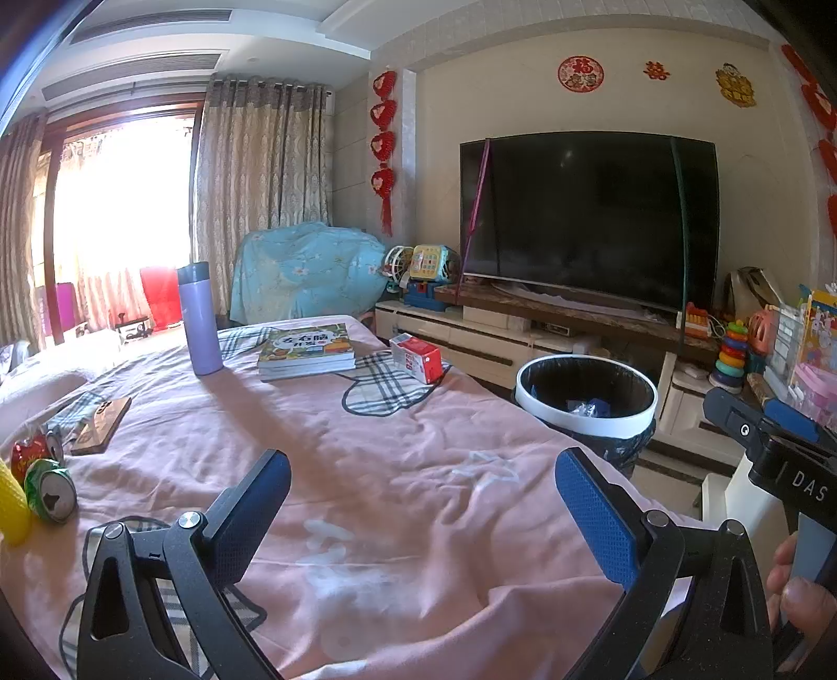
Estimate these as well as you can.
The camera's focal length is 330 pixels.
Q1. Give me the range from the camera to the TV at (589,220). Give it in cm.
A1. 111.5

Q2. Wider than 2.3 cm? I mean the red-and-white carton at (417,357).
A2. yes

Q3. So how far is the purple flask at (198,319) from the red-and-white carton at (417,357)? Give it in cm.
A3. 38.3

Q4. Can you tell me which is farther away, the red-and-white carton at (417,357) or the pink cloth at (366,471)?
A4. red-and-white carton

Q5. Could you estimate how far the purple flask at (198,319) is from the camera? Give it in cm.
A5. 45.9

